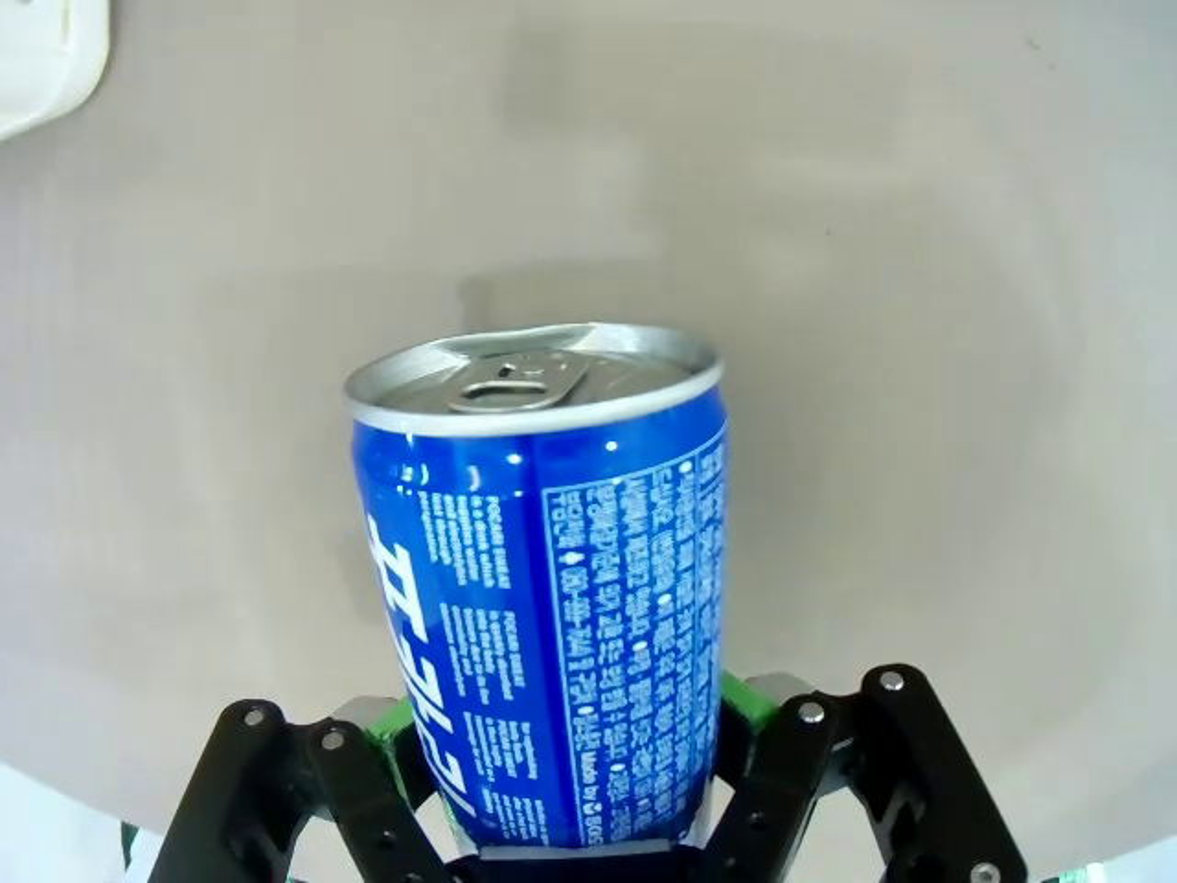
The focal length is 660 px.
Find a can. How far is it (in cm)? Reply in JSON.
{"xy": [541, 464], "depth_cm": 7.2}
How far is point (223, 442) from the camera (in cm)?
15.4
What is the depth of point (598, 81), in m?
0.114
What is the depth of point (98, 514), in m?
0.169
